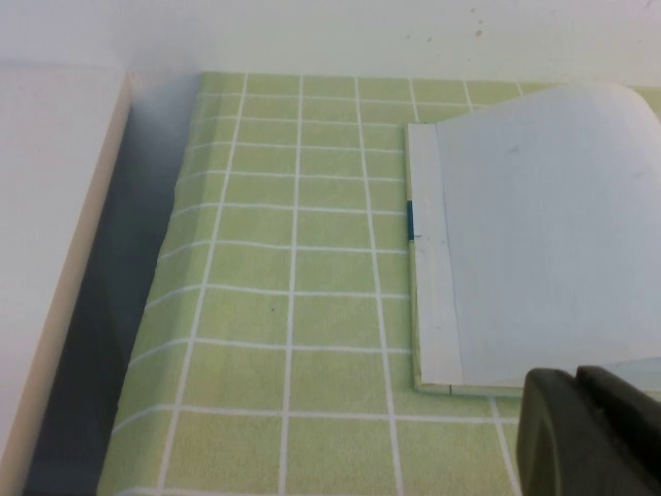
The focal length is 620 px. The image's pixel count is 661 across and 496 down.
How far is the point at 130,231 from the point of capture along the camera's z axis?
0.69 metres

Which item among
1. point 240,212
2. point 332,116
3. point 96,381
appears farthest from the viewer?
point 96,381

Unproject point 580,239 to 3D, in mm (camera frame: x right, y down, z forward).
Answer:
(145, -10, 357)

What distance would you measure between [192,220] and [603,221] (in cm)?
25.1

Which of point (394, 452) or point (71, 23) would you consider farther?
point (71, 23)

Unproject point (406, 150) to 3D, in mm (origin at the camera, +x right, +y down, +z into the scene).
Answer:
(60, -80, 471)

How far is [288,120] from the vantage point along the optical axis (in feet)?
1.65

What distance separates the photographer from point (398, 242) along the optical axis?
1.309ft

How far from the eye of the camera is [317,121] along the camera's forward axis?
50.2 centimetres

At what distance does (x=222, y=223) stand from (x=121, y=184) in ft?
0.95

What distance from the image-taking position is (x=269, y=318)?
346 millimetres

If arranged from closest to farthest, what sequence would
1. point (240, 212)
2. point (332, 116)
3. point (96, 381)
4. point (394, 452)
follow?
point (394, 452)
point (240, 212)
point (332, 116)
point (96, 381)

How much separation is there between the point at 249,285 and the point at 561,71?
1.220 feet

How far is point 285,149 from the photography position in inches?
18.44

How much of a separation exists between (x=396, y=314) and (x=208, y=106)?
0.27 m

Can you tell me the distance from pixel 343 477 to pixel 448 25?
0.40 metres

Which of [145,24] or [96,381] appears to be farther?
[96,381]

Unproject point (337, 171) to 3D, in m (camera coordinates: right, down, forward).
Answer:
(0.008, -0.062, 0.451)

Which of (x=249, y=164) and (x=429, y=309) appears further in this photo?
(x=249, y=164)

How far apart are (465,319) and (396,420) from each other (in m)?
0.08

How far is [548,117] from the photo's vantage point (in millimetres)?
441

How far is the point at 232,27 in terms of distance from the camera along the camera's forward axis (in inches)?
20.89

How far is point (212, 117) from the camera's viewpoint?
0.50 meters
